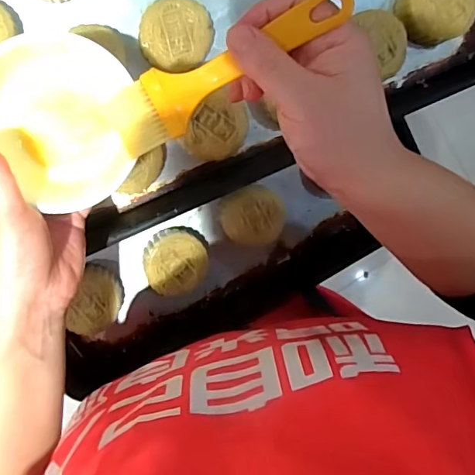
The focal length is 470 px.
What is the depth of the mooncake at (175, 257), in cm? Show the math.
Endpoints: (175, 226), (175, 296)
True size ≈ 6.9 cm
Size in the image = 296 - 226 = 70 px
Depth = focal length × true size / size in the image = 470 × 6.9 / 70 = 46.3 cm
